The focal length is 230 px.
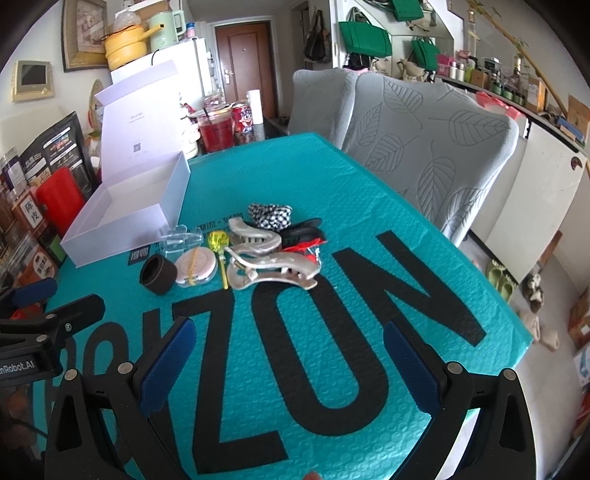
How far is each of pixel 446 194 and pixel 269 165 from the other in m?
0.35

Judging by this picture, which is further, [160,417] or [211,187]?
[211,187]

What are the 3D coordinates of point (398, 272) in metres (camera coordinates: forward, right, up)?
(0.217, 0.113, -0.021)

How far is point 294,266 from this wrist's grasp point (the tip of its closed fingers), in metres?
0.07

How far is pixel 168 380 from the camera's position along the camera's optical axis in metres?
0.07

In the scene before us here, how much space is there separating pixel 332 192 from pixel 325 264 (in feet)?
0.46

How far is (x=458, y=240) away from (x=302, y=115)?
2.673 ft

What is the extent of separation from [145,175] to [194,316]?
379 millimetres

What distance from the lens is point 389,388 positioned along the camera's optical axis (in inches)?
5.44

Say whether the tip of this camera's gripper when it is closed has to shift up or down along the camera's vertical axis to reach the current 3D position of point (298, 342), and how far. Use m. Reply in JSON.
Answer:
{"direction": "down", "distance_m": 0.040}

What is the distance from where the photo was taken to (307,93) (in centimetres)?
80.9

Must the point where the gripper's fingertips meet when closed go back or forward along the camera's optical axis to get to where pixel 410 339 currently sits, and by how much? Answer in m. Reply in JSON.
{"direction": "back", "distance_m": 0.048}

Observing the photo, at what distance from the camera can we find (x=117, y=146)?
0.37 metres

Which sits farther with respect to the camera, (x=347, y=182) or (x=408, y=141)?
(x=408, y=141)

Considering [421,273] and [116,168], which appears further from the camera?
[116,168]

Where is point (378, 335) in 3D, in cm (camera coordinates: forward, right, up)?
(17.4, 7.5, -7.1)

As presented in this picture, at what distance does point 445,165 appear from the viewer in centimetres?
34.2

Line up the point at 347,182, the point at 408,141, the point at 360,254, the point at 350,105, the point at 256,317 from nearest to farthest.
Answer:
the point at 256,317
the point at 360,254
the point at 347,182
the point at 408,141
the point at 350,105

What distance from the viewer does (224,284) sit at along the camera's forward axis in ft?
0.73

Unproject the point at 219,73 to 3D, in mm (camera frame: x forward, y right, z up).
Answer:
(2656, -1110, 2824)

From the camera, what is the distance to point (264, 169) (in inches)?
15.80

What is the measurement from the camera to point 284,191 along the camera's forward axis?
346 mm

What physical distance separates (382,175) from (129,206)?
55.7cm

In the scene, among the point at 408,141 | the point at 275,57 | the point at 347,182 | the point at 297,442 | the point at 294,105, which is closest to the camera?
the point at 297,442

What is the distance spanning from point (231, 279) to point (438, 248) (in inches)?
9.35

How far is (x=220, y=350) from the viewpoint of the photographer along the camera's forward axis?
17.8 cm

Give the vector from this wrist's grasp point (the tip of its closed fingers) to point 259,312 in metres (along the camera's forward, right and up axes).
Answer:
(0.075, -0.029, -0.020)
